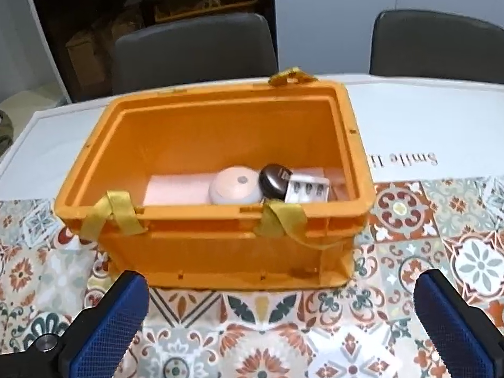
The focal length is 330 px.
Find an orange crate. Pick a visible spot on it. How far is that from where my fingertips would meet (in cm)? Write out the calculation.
Where the fingertips would meet: at (283, 271), depth ≈ 12.9 cm
Orange crate: at (195, 130), depth ≈ 40.4 cm
Ahead = object depth - fingertip depth = 40.4 - 12.9 = 27.5 cm
Right of the fingertips ≈ -11.0 cm
Down from the fingertips ≈ -10.1 cm
Total distance = √(ahead² + right² + down²) = √(27.5² + (-11.0)² + (-10.1)²) = 31.3 cm
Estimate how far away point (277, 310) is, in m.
0.34
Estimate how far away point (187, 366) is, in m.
0.29
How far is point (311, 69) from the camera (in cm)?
104.5
